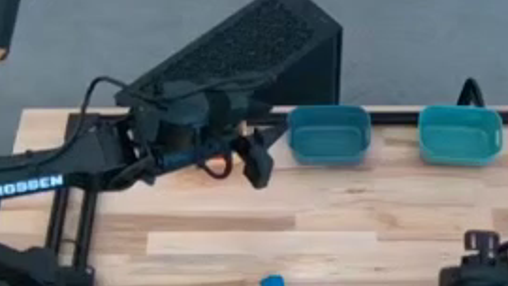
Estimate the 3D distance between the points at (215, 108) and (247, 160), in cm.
8.0
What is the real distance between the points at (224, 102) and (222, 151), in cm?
7.7
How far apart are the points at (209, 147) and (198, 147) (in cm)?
1.7
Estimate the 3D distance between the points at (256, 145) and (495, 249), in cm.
34.8
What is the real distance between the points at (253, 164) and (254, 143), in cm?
2.8
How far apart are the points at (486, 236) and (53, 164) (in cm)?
62.7
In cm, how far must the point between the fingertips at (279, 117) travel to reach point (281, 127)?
3.0
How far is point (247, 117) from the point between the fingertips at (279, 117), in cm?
4.7
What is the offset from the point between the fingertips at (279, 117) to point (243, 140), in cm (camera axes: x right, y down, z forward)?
-4.4, 4.1, -7.1
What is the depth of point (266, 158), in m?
0.78
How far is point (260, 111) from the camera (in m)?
0.88
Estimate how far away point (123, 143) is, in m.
0.74
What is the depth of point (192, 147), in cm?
77.8
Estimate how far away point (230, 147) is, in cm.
81.8
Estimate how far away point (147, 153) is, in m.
0.73
